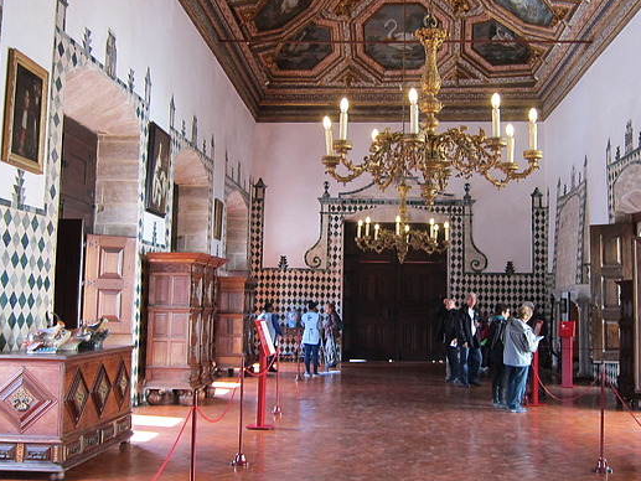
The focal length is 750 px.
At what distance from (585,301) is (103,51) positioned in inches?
363

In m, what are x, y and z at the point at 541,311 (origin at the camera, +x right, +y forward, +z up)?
(5.08, 16.80, -1.64)

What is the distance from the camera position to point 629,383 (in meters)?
9.80

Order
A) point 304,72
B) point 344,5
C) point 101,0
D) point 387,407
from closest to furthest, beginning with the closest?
point 101,0 → point 387,407 → point 344,5 → point 304,72

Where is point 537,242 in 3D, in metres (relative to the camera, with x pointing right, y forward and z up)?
(5.06, 17.02, -0.04)

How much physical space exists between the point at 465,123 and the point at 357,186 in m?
2.98

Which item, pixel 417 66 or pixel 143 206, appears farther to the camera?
pixel 417 66

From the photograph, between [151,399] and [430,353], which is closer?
[151,399]

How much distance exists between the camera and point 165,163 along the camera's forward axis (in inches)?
417

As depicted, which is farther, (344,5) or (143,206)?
(344,5)

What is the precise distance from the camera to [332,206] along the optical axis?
694 inches

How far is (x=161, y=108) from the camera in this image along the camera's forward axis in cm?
1049

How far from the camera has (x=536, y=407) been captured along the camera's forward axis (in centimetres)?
981

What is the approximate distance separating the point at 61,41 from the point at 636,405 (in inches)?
323

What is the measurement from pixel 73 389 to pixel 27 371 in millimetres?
364

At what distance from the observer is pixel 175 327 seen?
9.82 meters

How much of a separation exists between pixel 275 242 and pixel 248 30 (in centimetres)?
529

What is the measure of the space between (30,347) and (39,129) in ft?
6.54

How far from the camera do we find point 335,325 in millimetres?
14755

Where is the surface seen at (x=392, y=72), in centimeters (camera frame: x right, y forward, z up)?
(167, 1717, 389)

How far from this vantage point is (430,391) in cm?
1173

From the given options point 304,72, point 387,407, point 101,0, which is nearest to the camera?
point 101,0

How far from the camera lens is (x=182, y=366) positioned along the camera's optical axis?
981 cm
